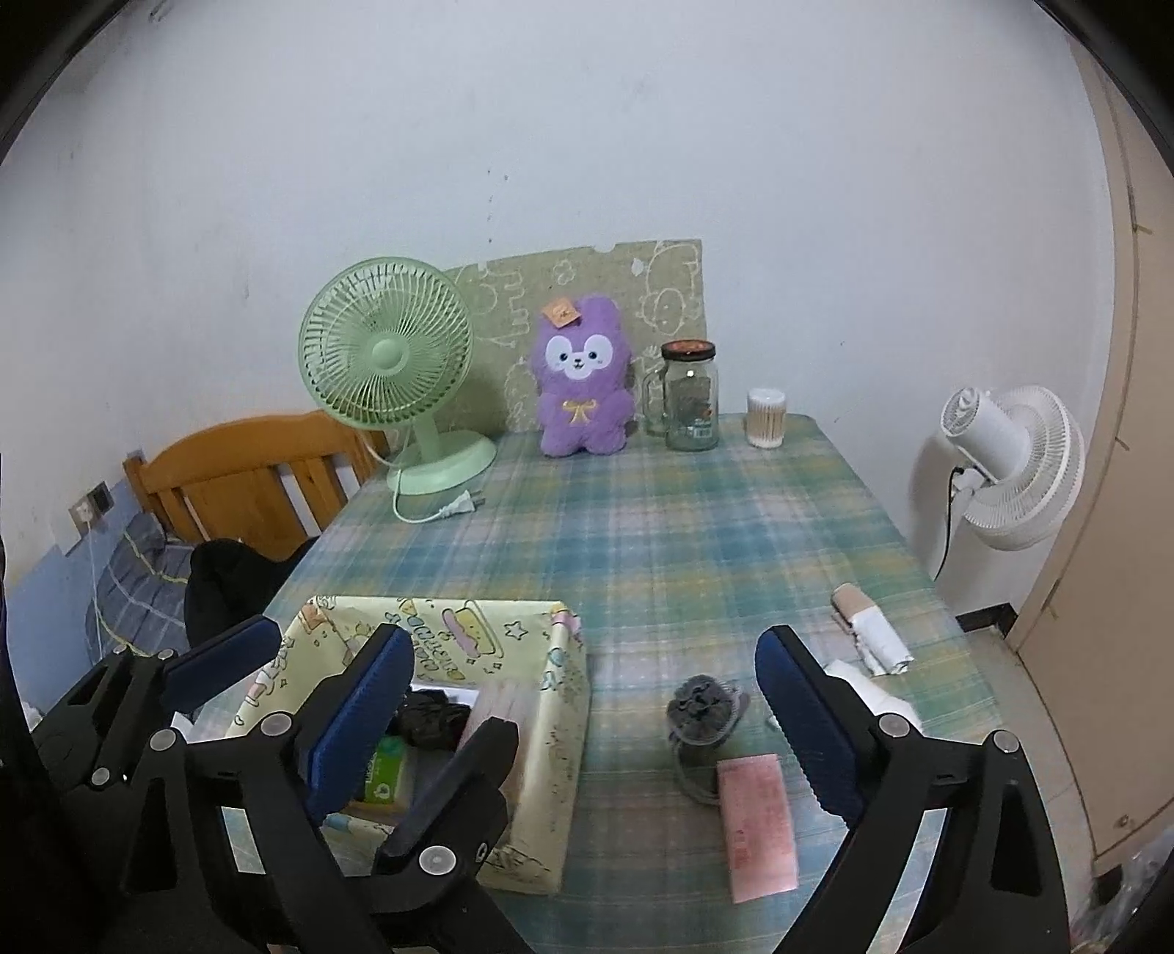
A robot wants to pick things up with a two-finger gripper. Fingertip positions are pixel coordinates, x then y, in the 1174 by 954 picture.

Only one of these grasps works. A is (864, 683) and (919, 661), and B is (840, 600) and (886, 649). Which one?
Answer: A

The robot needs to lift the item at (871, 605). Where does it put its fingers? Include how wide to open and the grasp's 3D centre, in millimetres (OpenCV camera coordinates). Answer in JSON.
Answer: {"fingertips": [[831, 640], [895, 613]], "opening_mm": 72, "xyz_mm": [227, 98, 304]}

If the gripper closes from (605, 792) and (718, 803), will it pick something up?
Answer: No

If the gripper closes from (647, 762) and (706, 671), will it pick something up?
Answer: Yes

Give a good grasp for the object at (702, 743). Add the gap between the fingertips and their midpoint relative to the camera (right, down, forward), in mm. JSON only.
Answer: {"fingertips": [[650, 721], [752, 729]], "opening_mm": 64, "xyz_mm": [72, 134, 244]}

